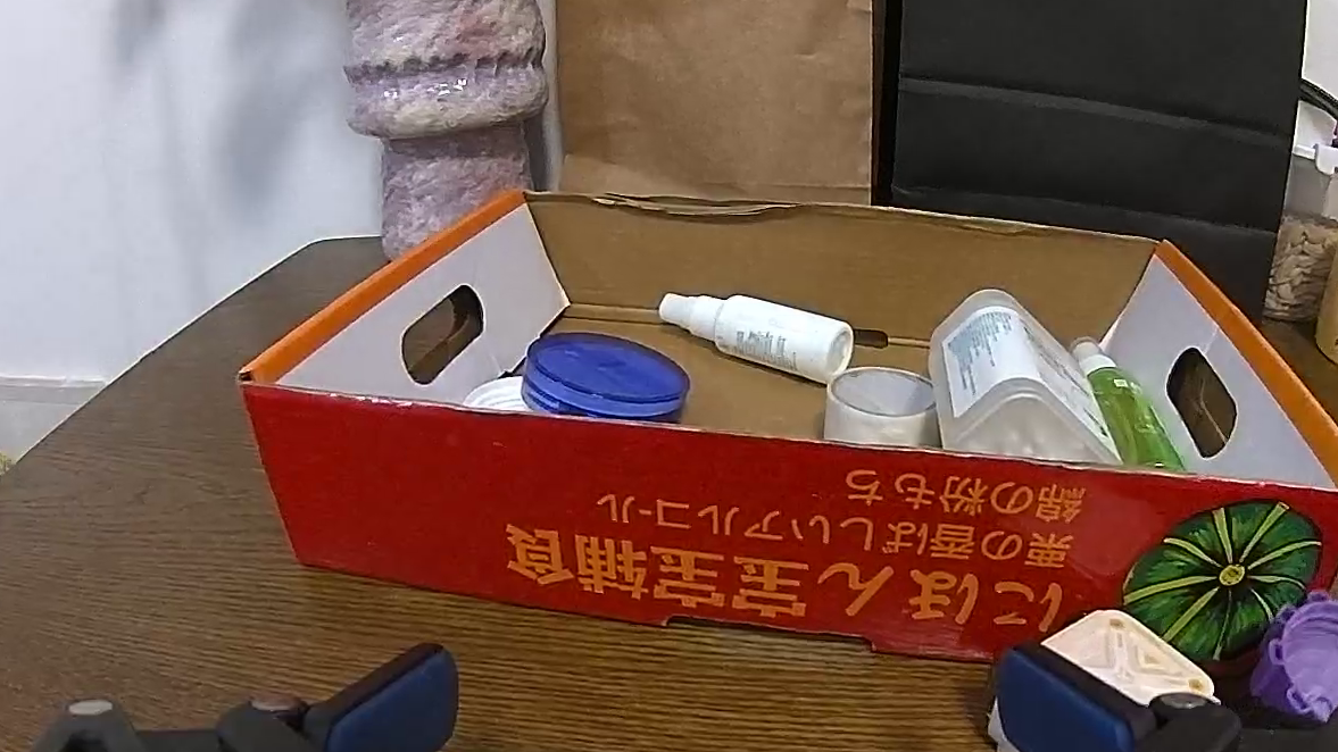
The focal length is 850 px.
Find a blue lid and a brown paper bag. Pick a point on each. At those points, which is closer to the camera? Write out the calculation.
Blue lid: at (605, 377), depth ≈ 32.7 cm
Brown paper bag: at (719, 25), depth ≈ 47.2 cm
Compare the depths: 32.7 < 47.2
Answer: blue lid
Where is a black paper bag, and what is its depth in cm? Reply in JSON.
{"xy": [1094, 48], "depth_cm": 41.0}
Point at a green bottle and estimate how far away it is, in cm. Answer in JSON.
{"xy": [1133, 417], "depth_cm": 29.2}
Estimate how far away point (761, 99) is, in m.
0.484
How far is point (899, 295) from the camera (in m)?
0.408
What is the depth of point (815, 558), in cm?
21.6
